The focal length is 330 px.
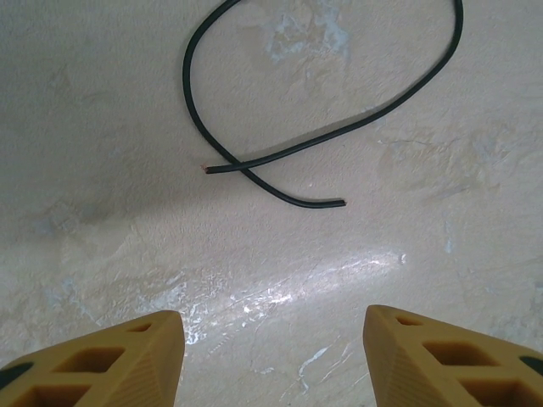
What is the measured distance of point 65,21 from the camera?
0.133 m

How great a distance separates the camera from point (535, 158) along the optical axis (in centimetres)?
19.5

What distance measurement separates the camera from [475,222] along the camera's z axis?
192mm

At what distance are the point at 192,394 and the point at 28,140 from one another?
0.143 metres

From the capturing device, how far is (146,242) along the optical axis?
6.01 inches

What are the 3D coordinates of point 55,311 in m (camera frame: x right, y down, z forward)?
(-0.096, 0.050, 0.148)

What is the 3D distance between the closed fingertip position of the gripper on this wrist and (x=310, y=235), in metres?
0.081

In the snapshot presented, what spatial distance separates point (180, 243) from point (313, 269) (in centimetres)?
6.9

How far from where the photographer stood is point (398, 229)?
181 millimetres

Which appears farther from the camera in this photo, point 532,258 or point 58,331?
point 532,258

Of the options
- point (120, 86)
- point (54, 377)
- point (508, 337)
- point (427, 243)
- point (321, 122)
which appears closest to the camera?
point (54, 377)

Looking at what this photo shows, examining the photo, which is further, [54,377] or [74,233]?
[74,233]

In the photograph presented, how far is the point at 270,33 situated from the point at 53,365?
0.147 meters

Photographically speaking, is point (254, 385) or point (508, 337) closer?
point (254, 385)

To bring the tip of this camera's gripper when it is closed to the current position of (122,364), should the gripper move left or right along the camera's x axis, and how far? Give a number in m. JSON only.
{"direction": "left", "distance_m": 0.029}

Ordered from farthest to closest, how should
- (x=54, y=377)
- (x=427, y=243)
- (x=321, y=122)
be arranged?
(x=427, y=243) > (x=321, y=122) > (x=54, y=377)

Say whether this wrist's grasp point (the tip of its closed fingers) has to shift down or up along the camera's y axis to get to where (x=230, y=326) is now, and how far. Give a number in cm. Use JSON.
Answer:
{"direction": "down", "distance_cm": 3.0}

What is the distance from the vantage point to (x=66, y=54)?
0.443 feet

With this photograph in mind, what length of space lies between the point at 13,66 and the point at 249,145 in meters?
0.101

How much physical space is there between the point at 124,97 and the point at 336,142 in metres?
0.101

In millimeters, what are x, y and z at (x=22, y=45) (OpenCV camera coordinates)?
(-98, -63, 131)

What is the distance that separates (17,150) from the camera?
0.136 m

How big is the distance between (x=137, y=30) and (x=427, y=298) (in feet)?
0.670

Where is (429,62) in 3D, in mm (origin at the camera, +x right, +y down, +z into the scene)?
(84, -73, 171)

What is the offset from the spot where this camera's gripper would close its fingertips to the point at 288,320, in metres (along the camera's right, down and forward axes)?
(0.010, 0.029, 0.081)

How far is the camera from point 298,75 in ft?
0.516

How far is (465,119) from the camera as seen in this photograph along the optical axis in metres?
0.181
